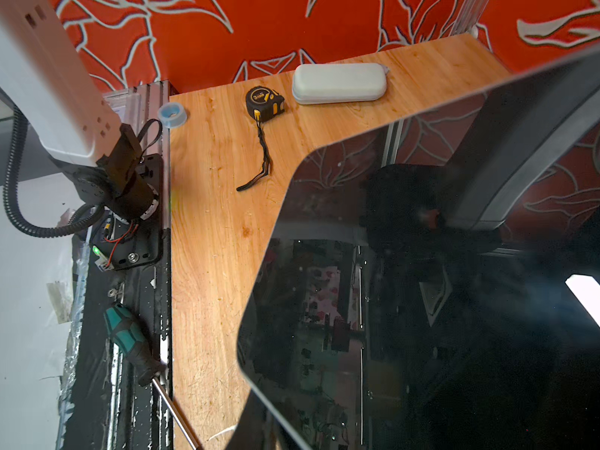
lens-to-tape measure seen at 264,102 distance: 469 mm
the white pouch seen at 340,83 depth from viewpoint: 479 mm
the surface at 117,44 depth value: 483 mm
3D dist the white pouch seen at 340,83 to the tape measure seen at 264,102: 148 mm
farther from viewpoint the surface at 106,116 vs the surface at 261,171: the surface at 261,171
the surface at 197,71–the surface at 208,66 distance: 26 mm
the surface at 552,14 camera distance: 477 mm
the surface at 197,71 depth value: 564 mm
